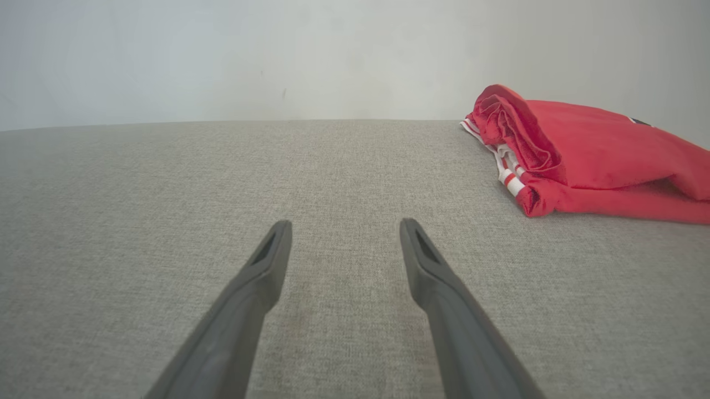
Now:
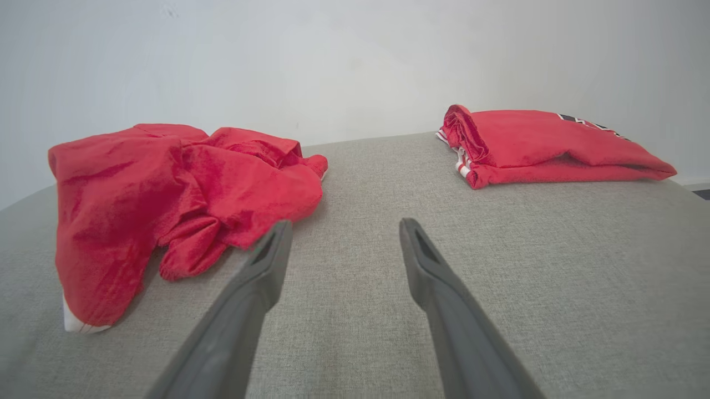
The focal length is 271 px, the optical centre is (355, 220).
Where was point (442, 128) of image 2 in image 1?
[471, 117]
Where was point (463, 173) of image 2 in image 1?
[514, 188]
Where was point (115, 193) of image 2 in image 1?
out of view
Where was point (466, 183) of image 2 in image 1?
[515, 205]
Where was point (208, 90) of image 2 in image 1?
[170, 33]
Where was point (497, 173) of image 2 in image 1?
[568, 196]
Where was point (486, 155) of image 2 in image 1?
[555, 165]
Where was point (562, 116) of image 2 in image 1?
[636, 121]
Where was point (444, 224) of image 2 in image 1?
[487, 279]
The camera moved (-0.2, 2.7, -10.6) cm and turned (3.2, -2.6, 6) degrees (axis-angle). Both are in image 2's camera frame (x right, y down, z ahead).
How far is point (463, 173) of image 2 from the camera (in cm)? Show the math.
Match in image 1: (514, 188)
Lens distortion: small
Without the rotation = (514, 188) rotated by (-3.2, 2.6, -6) degrees = (526, 185)
Parallax in x = 526 - 463 = 63 px
Pixels from centre = 526 - 355 = 171 px
Depth = (focal length × move right - pixels from centre × move ahead) / parallax = (271 × (-0.2) - 171 × (-10.6)) / 63 = (-54.2 - (-1812.6)) / 63 = 1758.4 / 63 = 27.9 cm
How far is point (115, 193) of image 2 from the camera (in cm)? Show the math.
Match in image 1: out of view, so can't triangulate
Depth by eye ≈ 19.4 cm
